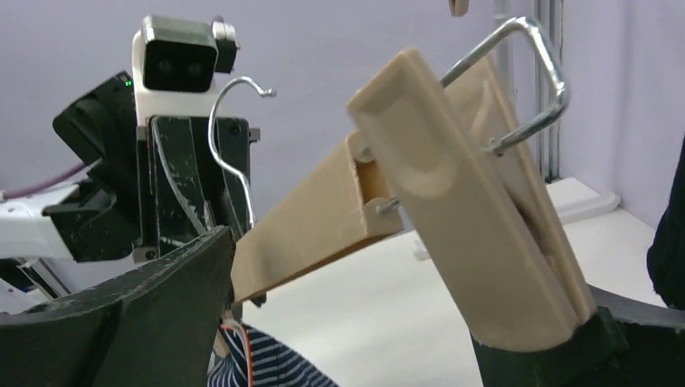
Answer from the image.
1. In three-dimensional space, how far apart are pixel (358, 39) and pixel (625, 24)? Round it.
My estimate is 16in.
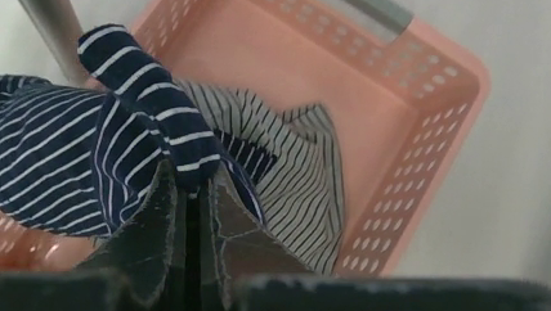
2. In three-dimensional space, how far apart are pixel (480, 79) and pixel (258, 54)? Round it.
My estimate is 6in.
